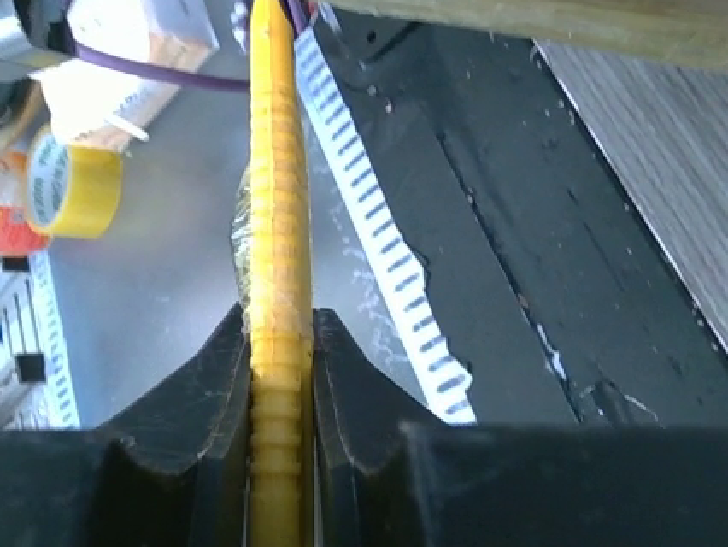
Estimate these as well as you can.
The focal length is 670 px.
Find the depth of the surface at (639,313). Roughly 27.8 centimeters
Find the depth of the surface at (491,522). Roughly 3.3 centimeters
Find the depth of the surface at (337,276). Roughly 37.9 centimeters
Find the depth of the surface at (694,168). Roughly 26.7 centimeters
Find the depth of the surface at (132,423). Roughly 7.8 centimeters
